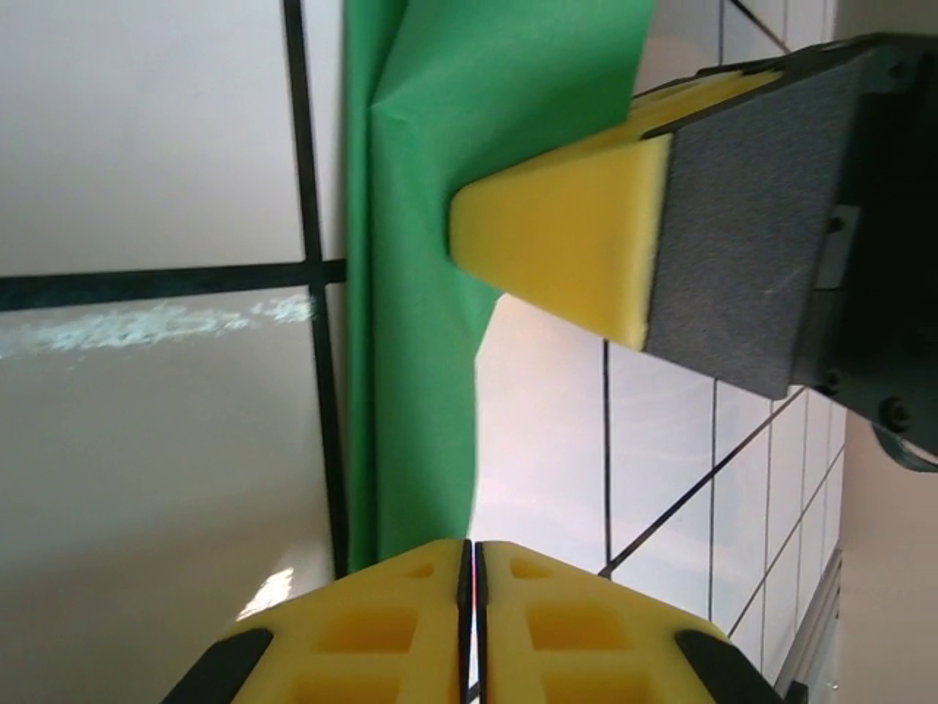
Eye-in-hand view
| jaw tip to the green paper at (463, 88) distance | 3in |
